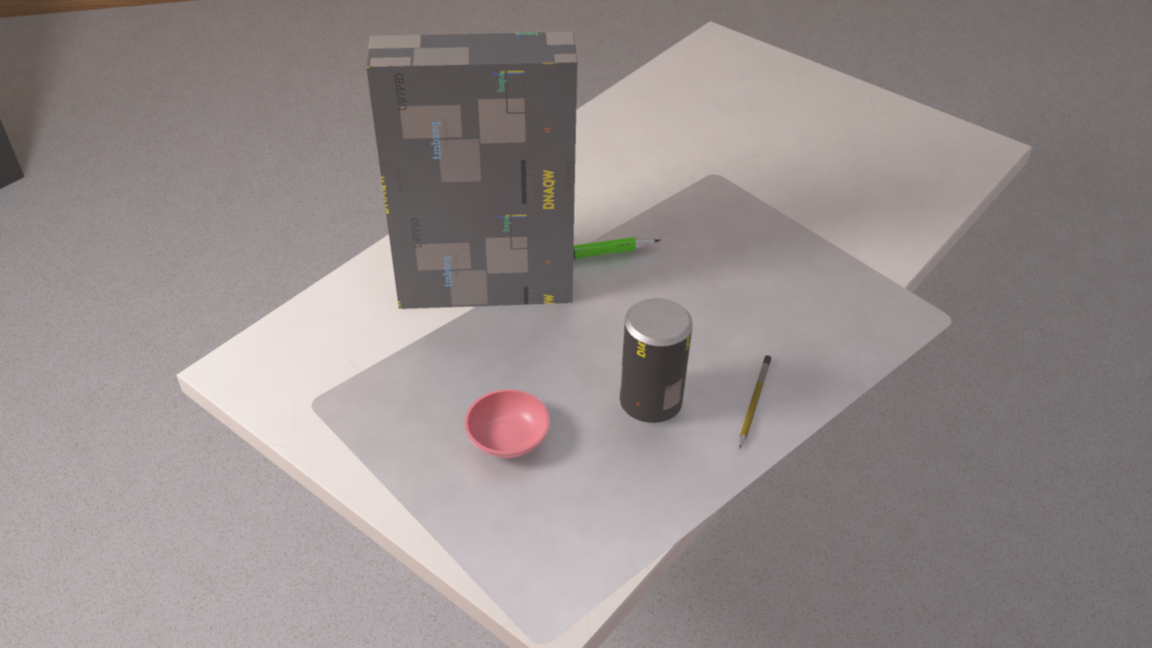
Operator: At what distance from the camera does the box @ [477, 165] appear (meters)?
Robot: About 1.09 m
Operator: At what distance from the camera does the marker @ [610, 247] appear (meters)?
Robot: About 1.29 m
Operator: At what distance from the camera does the can @ [655, 359] appear (meters)?
Robot: About 1.03 m
Operator: At what distance from the camera does pixel [654, 372] appear (meters)?
Robot: About 1.05 m
Operator: At what distance from the camera does the pen @ [754, 400] appear (meters)?
Robot: About 1.12 m
